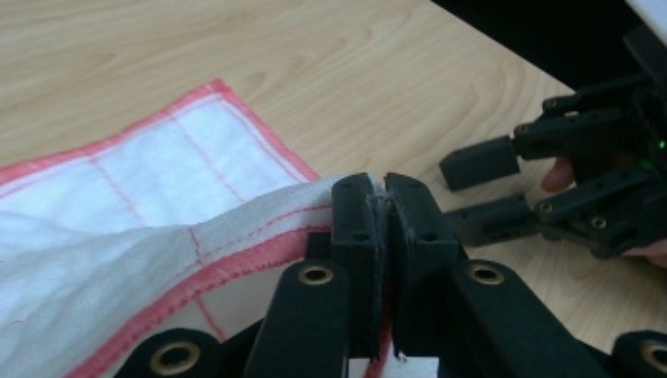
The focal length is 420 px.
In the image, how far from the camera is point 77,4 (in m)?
0.28

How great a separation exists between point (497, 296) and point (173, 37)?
281 mm

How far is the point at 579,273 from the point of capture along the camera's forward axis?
23.0 cm

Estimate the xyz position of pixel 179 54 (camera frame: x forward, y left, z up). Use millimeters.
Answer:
(272, 100, 87)

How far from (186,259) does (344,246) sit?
4.27 inches

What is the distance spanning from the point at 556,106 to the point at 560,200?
0.07 m

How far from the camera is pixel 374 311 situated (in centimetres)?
8.0

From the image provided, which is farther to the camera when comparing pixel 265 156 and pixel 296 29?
pixel 296 29

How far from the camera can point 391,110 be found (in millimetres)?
285

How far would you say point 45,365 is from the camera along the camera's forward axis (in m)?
0.14

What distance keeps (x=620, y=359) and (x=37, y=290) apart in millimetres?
185

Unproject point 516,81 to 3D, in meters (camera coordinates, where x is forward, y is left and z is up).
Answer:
(0.349, -0.154, 0.090)

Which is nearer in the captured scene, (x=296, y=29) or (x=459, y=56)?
(x=296, y=29)

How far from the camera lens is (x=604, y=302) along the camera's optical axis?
8.69 inches

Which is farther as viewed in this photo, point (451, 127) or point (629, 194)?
point (451, 127)

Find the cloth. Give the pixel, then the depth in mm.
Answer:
(112, 244), 176 mm

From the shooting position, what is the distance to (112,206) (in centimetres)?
19.2

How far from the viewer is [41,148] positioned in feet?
0.67
